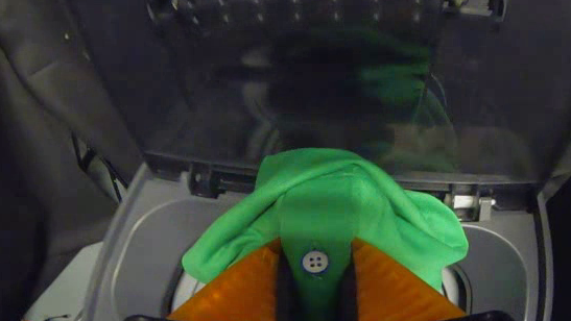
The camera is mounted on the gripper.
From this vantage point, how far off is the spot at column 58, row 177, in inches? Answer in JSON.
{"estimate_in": 36.1}

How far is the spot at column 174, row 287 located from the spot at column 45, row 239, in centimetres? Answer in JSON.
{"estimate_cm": 107.5}

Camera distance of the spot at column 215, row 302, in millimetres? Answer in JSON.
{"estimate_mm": 102}

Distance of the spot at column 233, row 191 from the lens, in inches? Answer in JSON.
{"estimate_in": 11.5}

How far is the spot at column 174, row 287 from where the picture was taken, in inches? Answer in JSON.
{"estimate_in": 12.1}

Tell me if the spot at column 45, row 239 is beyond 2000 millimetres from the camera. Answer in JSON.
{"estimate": false}

